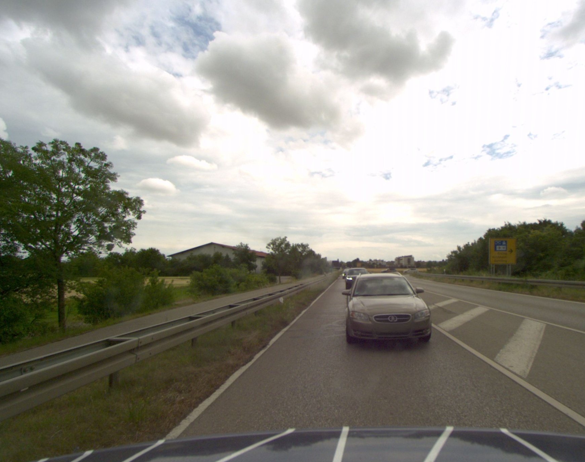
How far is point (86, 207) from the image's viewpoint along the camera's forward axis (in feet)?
39.4

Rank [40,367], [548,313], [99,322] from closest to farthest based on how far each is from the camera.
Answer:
1. [40,367]
2. [548,313]
3. [99,322]

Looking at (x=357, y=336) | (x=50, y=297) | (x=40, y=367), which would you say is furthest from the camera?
(x=50, y=297)

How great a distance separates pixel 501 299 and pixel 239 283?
19058 millimetres

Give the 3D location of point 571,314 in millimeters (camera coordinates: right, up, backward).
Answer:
(8979, -2600, -8191)

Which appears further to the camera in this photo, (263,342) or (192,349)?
(263,342)

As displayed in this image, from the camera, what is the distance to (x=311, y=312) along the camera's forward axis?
12.1m

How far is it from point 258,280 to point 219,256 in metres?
51.0

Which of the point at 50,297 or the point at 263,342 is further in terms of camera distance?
the point at 50,297

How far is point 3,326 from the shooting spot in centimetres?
871

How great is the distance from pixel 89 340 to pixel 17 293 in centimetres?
210

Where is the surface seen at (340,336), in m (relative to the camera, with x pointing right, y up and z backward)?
(1.23, -2.63, -7.30)

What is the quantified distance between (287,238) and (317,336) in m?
36.9

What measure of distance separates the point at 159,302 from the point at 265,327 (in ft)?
33.3

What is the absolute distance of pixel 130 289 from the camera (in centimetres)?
1358

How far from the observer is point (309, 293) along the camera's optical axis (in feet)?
61.4

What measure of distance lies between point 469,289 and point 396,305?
16.6m

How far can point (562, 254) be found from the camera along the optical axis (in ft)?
79.5

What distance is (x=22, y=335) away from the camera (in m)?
9.10

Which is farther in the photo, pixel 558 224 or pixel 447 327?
pixel 558 224

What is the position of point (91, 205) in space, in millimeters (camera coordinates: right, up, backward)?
(-5692, 653, -10424)

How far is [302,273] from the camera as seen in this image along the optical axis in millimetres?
60935

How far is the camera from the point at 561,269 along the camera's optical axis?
2274cm
